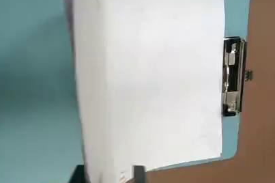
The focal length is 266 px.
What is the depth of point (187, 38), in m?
0.299
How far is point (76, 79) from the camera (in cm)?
12.5
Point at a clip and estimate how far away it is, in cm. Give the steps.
Pixel: (233, 76)
Edges: (236, 114), (238, 36)
Size in pixels = √((238 − 236)² + (114 − 36)²) = 78 px
Physical size ≈ 9.6 cm
Distance = focal length × physical size / size in pixels = 266 × 9.6 / 78 = 32.7 cm
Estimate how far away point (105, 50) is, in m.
0.281
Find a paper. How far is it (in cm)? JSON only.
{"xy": [159, 76], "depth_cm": 30.4}
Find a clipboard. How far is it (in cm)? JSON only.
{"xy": [16, 83], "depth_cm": 27.3}
